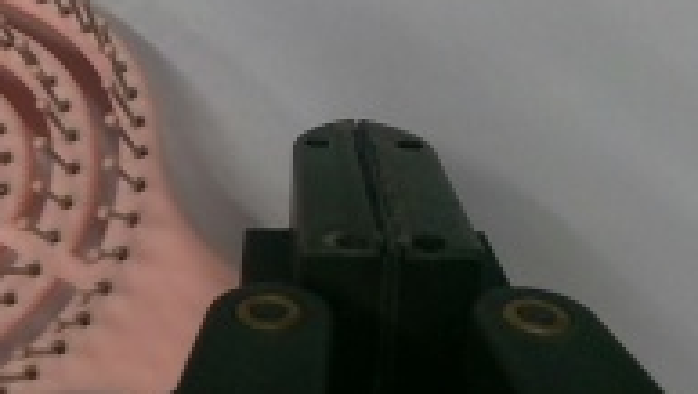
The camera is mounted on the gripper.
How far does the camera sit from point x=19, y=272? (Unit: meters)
Point x=19, y=272 sits about 0.122 m away.
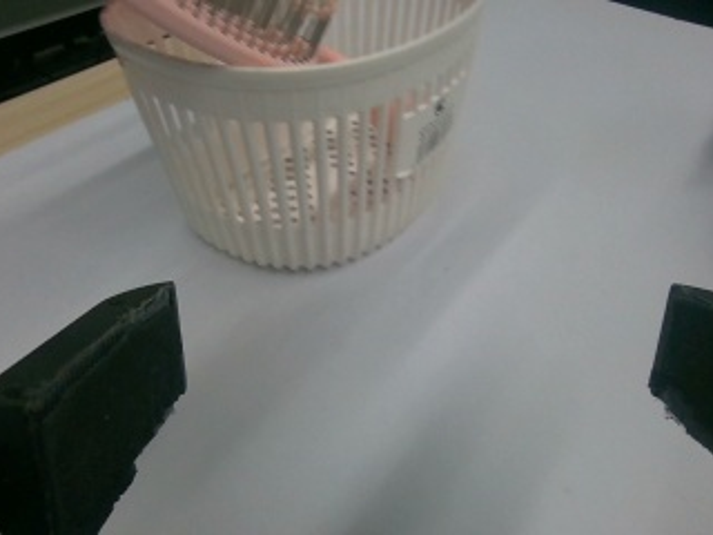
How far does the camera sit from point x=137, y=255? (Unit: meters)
Point x=137, y=255 sits about 0.233 m away.
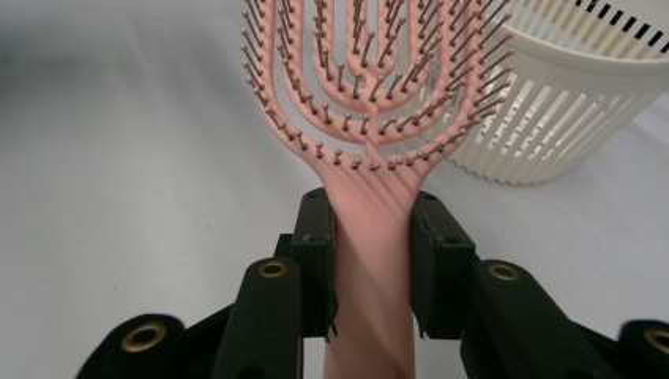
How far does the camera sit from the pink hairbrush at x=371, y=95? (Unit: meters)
The pink hairbrush at x=371, y=95 sits about 0.075 m away.
